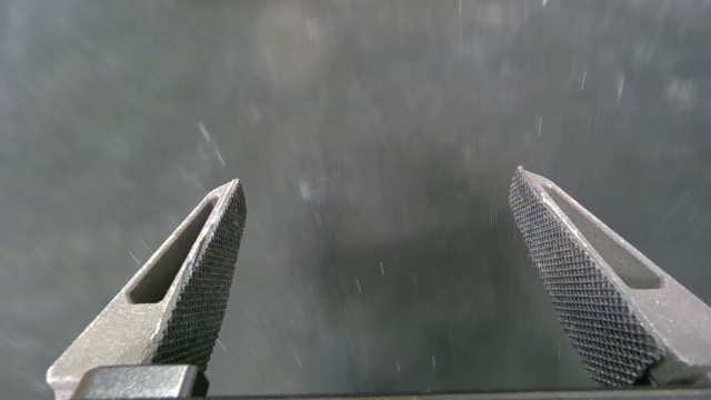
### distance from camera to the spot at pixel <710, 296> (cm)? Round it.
About 21 centimeters

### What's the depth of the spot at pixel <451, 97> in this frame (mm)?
About 274 millimeters

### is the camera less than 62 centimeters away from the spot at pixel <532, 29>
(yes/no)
Yes

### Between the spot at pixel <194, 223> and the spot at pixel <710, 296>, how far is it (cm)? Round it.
About 28 centimeters

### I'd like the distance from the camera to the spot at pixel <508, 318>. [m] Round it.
About 0.21 meters

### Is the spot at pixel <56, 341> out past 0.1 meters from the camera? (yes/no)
Yes

